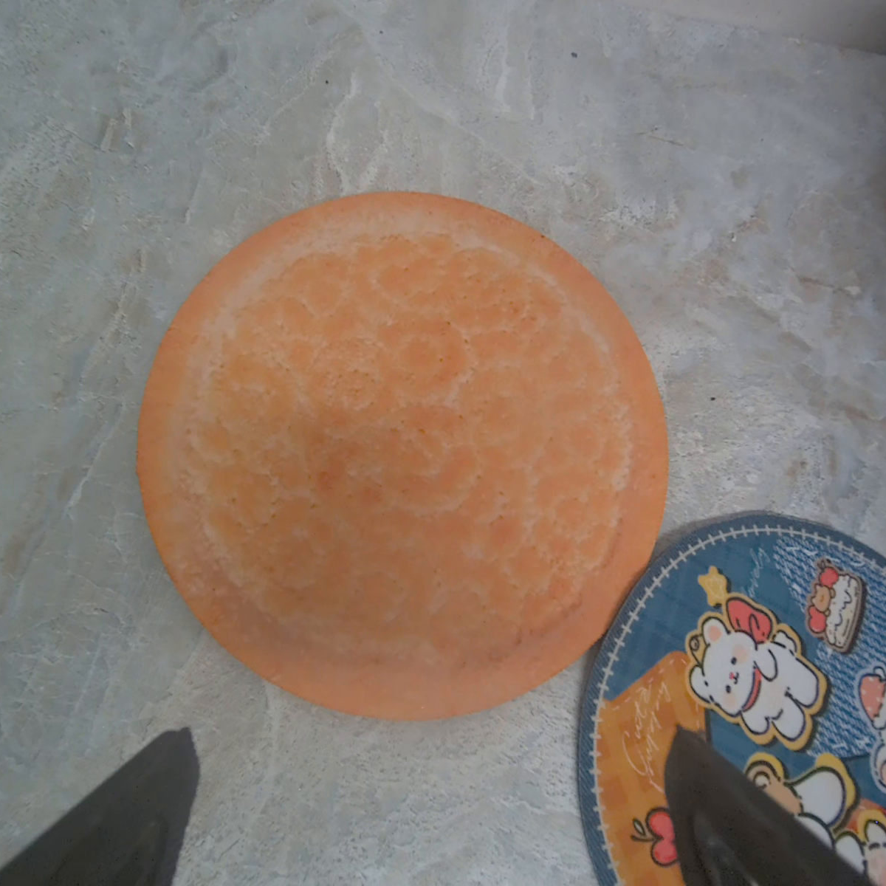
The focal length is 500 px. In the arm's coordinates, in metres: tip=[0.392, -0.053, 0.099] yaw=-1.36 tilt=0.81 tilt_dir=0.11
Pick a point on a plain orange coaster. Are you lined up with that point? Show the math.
Plain orange coaster: pixel (401, 452)
Where the gripper would land if lowered straight down: (411, 693)
Error right in the picture ≈ -0.005 m
Error up in the picture ≈ 0.080 m
Picture right, in the arm's axes = (cos(yaw), sin(yaw)) = (cos(-1.36), sin(-1.36)) = (0.209, -0.978)
Picture up, in the arm's axes = (-sin(yaw), cos(yaw)) = (0.978, 0.209)
Move = error right × picture right + error up × picture up = -0.005 × (0.209, -0.978) + 0.080 × (0.978, 0.209) = (0.077, 0.022) m
Goal = tip + move = (0.392, -0.053) + (0.077, 0.022) = (0.469, -0.031) m
Distance to move = √(0.077² + 0.022²) = 0.080 m
Lined up (within 0.02 m)? 0.080 ≥ 0.02, so no
